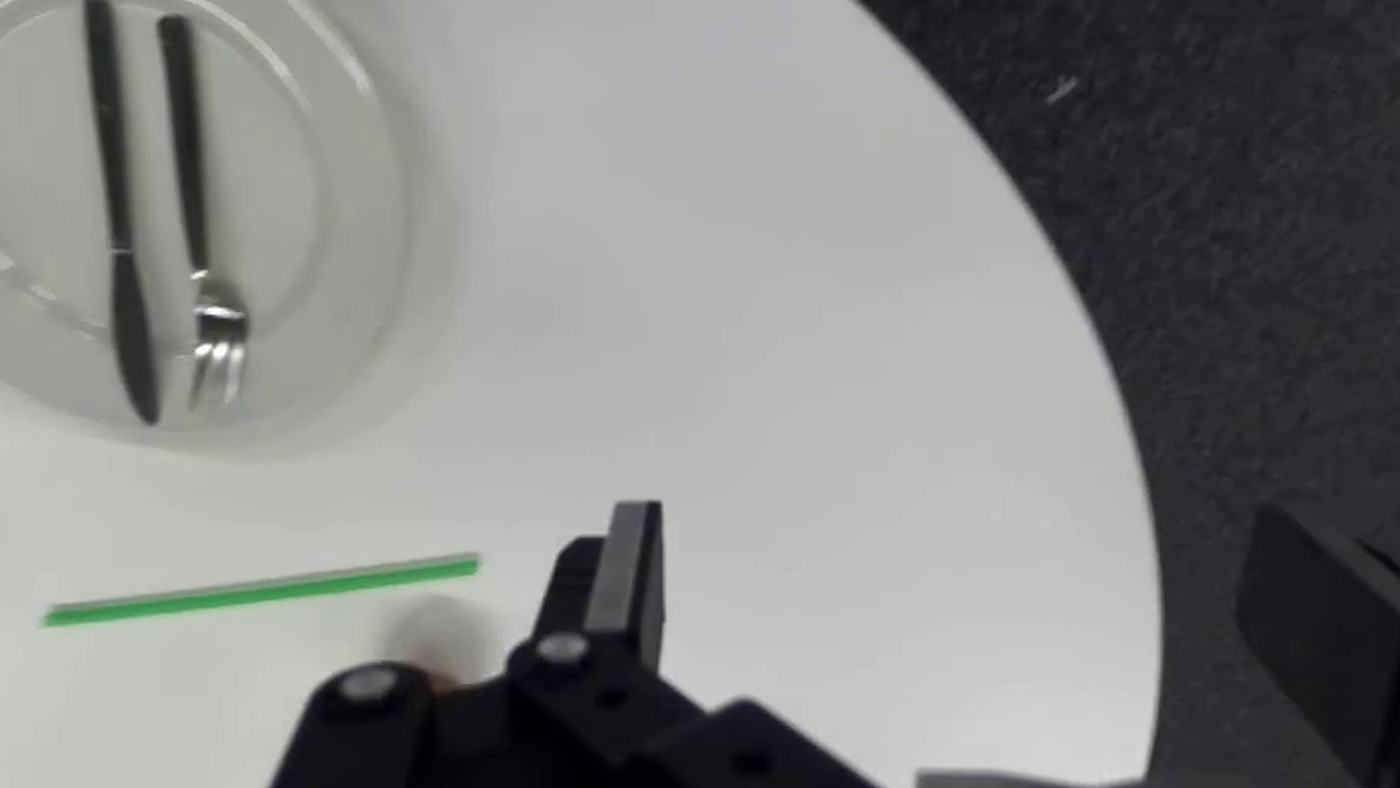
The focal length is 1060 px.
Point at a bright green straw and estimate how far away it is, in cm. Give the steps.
Position in the image: (439, 568)
Edges: (43, 619), (480, 564)
Size in the image = √((480 − 43)² + (619 − 564)²) = 440 px
True size ≈ 25.5 cm
Depth = focal length × true size ÷ size in the image = 1060 × 25.5 ÷ 440 = 61.4 cm
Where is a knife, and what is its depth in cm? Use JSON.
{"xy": [103, 44], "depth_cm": 48.4}
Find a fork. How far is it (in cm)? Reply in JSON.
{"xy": [219, 304], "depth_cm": 53.1}
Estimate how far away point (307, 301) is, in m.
0.534
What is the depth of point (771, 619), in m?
0.633
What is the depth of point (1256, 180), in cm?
129.6
